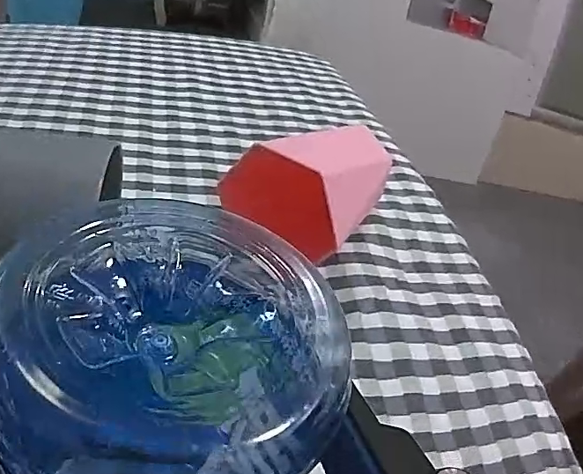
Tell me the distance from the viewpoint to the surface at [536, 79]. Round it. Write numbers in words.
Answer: One hundred fifty-two centimetres
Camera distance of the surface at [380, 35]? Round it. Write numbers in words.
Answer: One hundred thirty-three centimetres
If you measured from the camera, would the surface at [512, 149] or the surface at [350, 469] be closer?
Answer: The surface at [350, 469]
